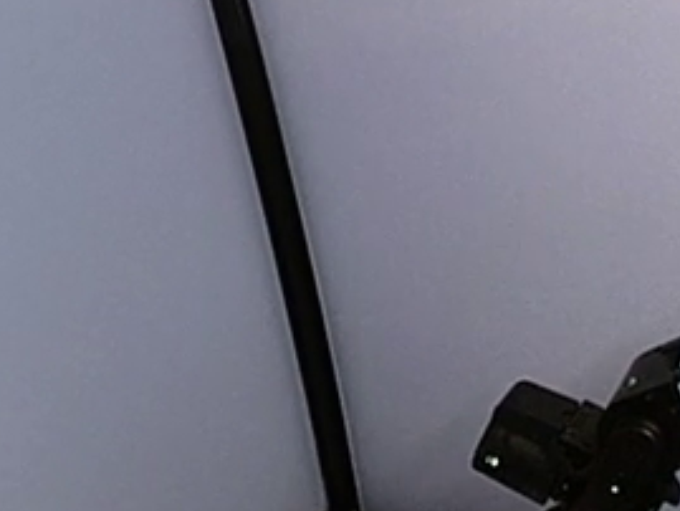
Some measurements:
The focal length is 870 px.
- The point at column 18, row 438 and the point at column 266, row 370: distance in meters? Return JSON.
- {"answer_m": 0.332}
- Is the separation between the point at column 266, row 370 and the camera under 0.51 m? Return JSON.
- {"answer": false}
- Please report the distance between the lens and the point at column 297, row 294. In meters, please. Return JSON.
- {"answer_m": 1.027}
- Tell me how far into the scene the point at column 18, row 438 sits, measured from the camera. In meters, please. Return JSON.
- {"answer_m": 0.759}
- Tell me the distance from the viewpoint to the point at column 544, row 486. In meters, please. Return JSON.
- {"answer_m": 0.561}
